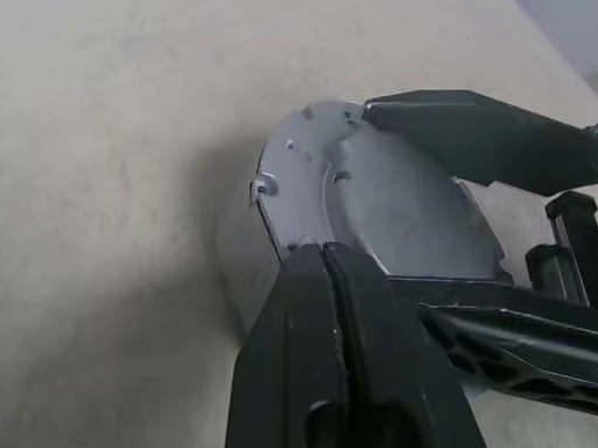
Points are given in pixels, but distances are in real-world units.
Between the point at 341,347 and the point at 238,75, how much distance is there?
13.5 cm

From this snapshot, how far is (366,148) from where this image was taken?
13.8 centimetres

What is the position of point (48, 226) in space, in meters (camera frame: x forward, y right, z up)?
(0.104, -0.059, -0.001)

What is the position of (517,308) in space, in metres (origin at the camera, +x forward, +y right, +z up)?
(0.096, 0.045, -0.017)

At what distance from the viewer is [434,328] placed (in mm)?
96

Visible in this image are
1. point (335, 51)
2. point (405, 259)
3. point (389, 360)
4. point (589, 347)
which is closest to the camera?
point (389, 360)

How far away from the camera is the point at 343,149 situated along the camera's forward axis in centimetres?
13.3

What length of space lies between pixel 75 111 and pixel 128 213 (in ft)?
0.12

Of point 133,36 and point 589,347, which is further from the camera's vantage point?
point 133,36

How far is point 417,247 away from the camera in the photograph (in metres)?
0.13

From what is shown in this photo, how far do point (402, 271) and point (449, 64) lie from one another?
0.23 m

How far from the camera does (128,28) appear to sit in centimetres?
15.1

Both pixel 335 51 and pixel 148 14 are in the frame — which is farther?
pixel 335 51

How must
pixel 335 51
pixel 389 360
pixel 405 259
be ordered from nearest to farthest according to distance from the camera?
pixel 389 360, pixel 405 259, pixel 335 51

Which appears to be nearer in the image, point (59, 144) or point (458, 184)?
point (59, 144)

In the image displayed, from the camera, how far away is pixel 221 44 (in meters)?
0.18

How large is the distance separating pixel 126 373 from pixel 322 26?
7.78 inches

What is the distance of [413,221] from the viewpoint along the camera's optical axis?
0.13 metres

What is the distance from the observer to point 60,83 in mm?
126

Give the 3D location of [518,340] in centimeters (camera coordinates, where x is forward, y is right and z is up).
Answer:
(9.5, 4.4, -2.4)

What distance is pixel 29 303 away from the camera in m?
0.09

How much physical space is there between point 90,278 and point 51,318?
0.01 metres

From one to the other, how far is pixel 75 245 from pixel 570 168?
152 mm
